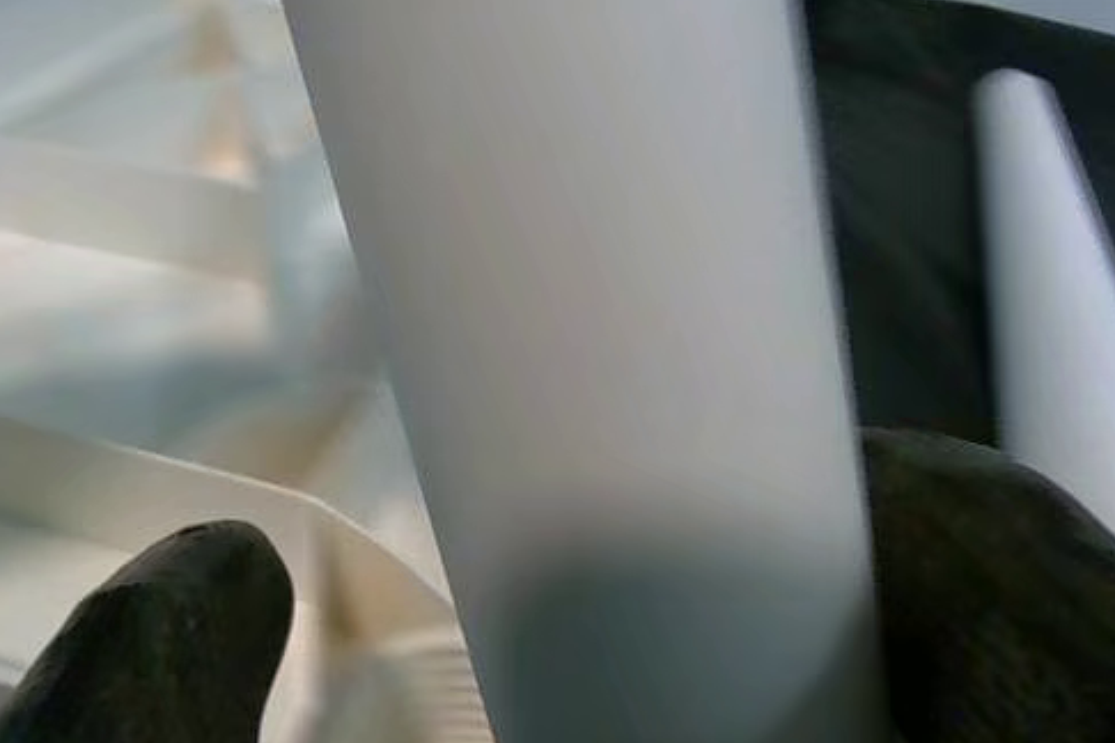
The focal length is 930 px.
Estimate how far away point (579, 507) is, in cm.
6.9
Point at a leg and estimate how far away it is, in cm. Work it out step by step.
Position in the image: (611, 439)
Edges: (409, 440), (848, 372)
Size in pixels = √((848 − 409)² + (440 − 372)²) = 444 px
Real size ≈ 3.5 cm
Depth = focal length × real size ÷ size in pixels = 930 × 3.5 ÷ 444 = 7.3 cm
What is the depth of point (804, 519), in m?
0.07
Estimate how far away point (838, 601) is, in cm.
7.3
